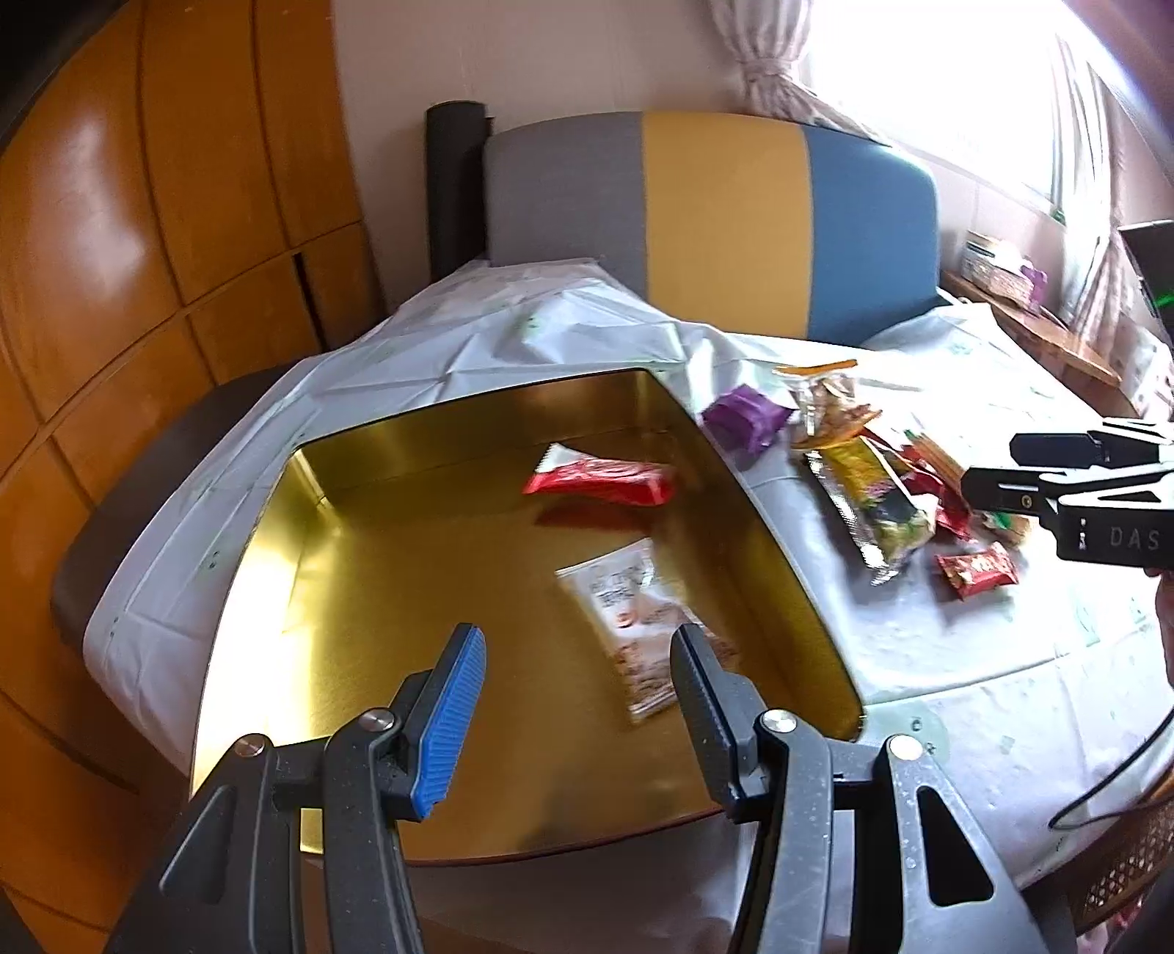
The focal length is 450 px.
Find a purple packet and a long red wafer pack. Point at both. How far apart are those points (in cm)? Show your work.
Purple packet: pixel (748, 415), depth ≈ 30.9 cm
Long red wafer pack: pixel (564, 472), depth ≈ 27.6 cm
Difference across the image ≈ 14.1 cm
Depth difference = 30.9 - 27.6 = 3.3 cm
Straight-line distance = √(difference across the image² + depth difference²) = √(14.1² + 3.3²) = 14.5 cm
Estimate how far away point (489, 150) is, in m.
0.796
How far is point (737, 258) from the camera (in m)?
0.827
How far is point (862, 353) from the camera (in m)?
0.445
